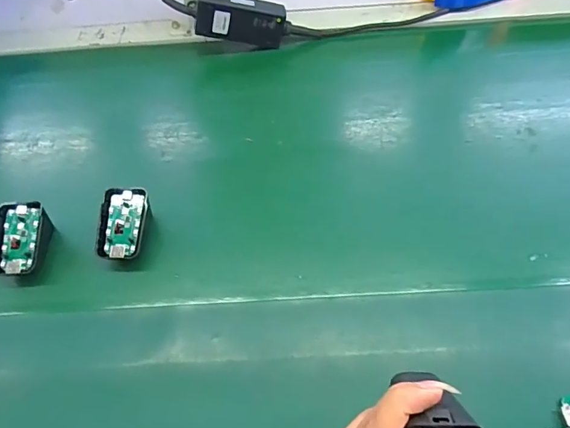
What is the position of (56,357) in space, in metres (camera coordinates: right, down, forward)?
(-0.187, 0.118, 0.363)

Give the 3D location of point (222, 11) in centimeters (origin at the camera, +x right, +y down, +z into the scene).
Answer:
(-8.0, -25.8, 55.8)

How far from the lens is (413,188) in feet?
1.543

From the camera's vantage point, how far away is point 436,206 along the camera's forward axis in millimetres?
458

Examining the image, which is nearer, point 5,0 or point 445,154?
point 445,154

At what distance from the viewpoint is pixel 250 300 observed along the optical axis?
0.396 metres

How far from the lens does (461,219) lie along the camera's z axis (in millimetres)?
447

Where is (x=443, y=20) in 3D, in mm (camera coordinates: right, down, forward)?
(225, -274, 621)

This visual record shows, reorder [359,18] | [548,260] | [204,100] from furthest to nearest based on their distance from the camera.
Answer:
[359,18], [204,100], [548,260]

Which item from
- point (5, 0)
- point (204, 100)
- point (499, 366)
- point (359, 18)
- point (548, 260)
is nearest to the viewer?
point (499, 366)

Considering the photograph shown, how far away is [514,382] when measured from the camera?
33.8cm

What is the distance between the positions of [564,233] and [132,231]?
0.415 m

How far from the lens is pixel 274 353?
0.359m

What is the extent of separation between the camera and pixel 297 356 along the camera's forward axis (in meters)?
0.355

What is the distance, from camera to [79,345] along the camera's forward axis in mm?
367

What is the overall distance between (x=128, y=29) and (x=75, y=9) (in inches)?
4.69

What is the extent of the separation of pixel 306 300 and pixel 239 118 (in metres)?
0.258

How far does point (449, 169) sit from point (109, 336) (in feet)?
1.220

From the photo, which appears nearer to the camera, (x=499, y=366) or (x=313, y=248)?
(x=499, y=366)

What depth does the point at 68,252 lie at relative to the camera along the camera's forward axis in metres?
0.451

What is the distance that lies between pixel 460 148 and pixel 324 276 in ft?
0.701

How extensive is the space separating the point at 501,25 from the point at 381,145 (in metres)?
0.361
